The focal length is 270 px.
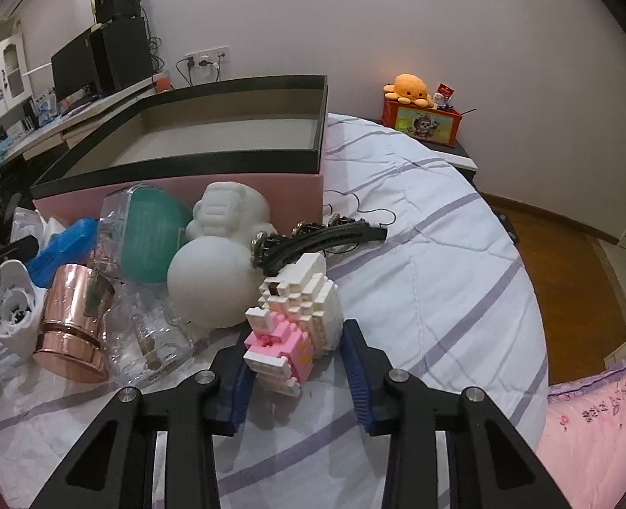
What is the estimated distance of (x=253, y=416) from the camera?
9.5cm

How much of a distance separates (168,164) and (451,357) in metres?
0.184

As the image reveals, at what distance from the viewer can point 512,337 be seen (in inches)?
4.51

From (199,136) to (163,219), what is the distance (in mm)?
207

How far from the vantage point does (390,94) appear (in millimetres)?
912

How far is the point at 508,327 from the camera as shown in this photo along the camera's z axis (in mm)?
119

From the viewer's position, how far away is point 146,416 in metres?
0.056

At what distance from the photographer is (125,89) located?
770mm

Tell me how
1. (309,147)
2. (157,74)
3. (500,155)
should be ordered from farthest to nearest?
1. (500,155)
2. (157,74)
3. (309,147)

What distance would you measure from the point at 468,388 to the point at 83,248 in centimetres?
18.6

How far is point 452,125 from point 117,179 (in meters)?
1.187

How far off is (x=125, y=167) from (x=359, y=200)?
0.539ft

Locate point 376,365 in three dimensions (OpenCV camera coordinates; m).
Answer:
(0.022, 0.037, 0.083)

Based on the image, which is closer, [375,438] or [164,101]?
[375,438]

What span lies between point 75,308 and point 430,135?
1219mm

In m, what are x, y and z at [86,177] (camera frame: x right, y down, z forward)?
(-0.163, -0.058, 0.135)

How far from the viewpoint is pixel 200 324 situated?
115 millimetres

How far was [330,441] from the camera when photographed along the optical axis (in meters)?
0.088

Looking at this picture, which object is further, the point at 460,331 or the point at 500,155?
the point at 500,155

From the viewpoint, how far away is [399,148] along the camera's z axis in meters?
0.250

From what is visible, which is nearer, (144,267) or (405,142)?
(144,267)

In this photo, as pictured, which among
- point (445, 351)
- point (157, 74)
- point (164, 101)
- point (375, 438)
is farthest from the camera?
point (157, 74)

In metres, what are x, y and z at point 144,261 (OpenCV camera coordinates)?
(-0.084, 0.003, 0.114)
